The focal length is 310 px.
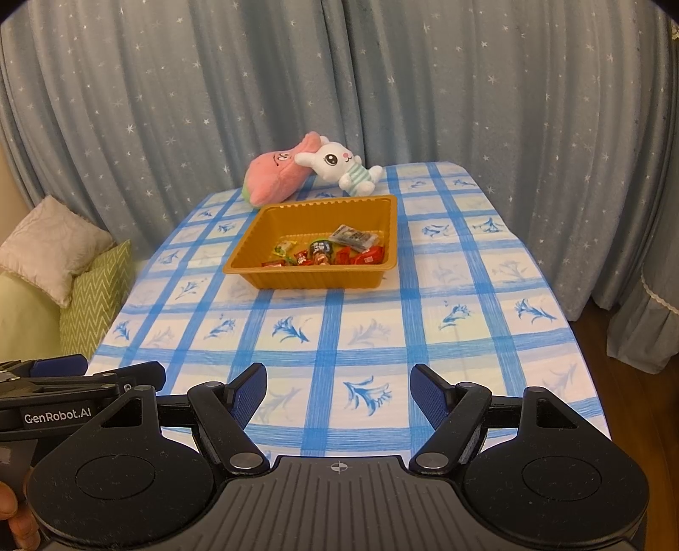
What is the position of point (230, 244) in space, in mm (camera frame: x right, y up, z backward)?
(-238, 106, -664)

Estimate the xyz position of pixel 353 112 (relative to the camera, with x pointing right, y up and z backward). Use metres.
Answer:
(0.040, 0.508, -0.789)

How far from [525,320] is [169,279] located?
661mm

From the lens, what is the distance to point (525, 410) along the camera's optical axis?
0.07 meters

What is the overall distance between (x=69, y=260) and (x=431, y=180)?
128.0 cm

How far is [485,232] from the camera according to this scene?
0.54 m

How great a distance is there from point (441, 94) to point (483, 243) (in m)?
0.54

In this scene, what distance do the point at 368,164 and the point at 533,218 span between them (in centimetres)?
68.5

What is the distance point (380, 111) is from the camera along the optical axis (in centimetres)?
78.4

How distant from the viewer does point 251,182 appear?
0.70 metres

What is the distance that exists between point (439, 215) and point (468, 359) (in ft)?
1.14

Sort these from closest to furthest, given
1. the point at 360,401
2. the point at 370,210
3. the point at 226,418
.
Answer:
1. the point at 226,418
2. the point at 360,401
3. the point at 370,210

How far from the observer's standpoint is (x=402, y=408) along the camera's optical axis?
33.1 cm

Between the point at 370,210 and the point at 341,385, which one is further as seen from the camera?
the point at 370,210

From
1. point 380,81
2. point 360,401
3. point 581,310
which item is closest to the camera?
point 360,401

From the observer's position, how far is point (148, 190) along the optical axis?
960 millimetres

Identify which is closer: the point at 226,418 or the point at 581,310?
the point at 226,418

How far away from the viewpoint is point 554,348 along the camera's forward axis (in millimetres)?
336

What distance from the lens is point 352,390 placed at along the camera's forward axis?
36.0cm

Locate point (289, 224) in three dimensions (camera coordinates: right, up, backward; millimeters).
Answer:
(-100, 138, -621)

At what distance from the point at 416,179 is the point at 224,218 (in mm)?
507

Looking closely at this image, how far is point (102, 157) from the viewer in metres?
0.90

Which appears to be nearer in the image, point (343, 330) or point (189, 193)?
point (343, 330)
